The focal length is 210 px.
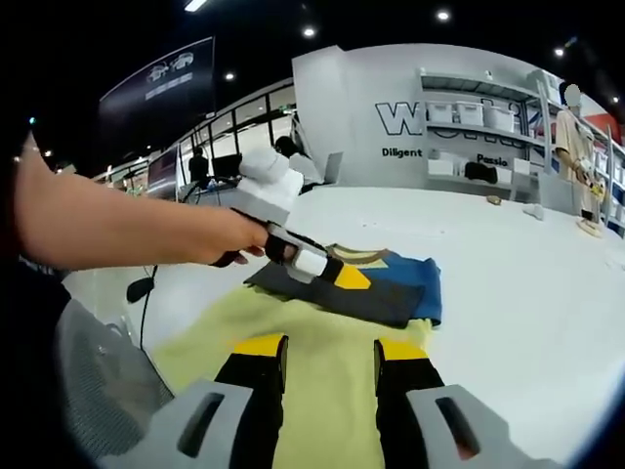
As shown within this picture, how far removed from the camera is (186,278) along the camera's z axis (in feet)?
1.409

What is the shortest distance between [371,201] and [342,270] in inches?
26.64

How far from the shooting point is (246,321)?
0.941ft

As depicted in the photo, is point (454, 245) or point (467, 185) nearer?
point (454, 245)

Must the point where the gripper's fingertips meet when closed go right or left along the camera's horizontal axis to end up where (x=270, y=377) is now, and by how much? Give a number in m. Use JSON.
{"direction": "left", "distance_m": 0.033}

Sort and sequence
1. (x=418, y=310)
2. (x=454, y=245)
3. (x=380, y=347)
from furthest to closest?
(x=454, y=245) → (x=418, y=310) → (x=380, y=347)

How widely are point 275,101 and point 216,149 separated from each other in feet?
7.133

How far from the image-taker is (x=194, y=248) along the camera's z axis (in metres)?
0.172

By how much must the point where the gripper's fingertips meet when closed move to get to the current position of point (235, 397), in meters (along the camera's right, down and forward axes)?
(-0.041, -0.004, -0.077)

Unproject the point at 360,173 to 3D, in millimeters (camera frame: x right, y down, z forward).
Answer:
(498, -985, 2678)

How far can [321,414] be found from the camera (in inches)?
6.20

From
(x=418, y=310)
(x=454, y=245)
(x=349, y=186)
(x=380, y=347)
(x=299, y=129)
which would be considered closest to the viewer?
(x=380, y=347)

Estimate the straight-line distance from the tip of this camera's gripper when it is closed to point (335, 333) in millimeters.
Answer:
146

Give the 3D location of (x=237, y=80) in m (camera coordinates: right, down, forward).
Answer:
(-1.662, -3.164, 2.751)

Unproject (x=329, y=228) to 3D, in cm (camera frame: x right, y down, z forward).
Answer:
(1.6, -5.1, 61.3)

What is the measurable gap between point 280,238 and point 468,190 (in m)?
2.570

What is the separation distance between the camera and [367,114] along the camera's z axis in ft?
7.463

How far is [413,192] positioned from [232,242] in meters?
0.952

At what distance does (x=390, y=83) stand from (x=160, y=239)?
9.591ft

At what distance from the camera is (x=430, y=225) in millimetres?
556

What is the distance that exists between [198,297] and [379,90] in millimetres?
2873

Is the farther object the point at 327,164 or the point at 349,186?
the point at 349,186

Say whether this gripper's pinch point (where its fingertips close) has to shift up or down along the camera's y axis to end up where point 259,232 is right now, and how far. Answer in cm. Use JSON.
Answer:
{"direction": "up", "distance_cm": 6.9}

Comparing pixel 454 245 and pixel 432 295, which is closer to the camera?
pixel 432 295

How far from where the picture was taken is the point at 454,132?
6.202ft

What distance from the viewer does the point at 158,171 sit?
56.9 centimetres

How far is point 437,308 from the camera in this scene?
0.251 meters
